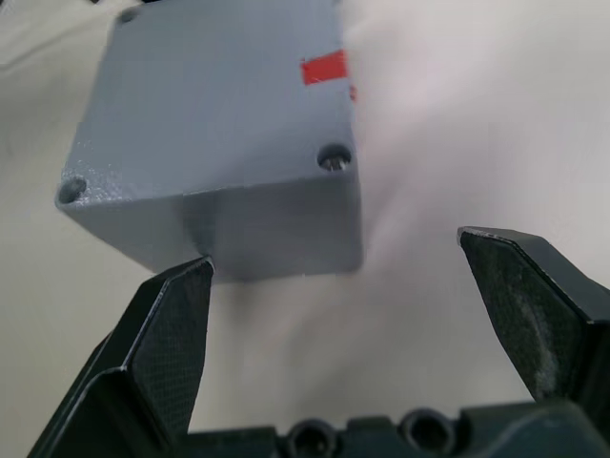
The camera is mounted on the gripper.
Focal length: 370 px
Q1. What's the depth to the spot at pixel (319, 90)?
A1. I'd say 9.0 centimetres.

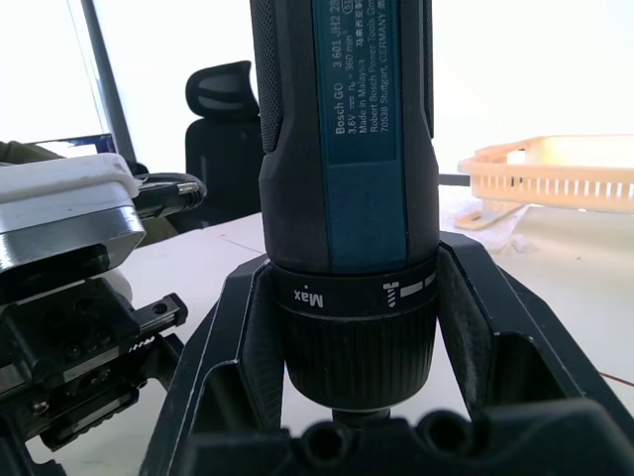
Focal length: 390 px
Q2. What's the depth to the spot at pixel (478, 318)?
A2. I'd say 6.3 centimetres.

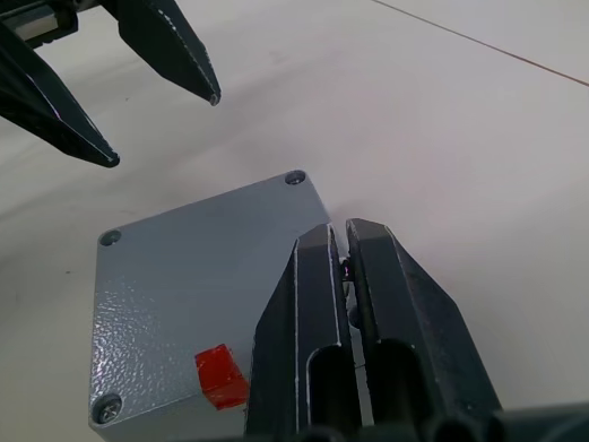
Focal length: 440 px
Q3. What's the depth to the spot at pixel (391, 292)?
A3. I'd say 7.0 centimetres.

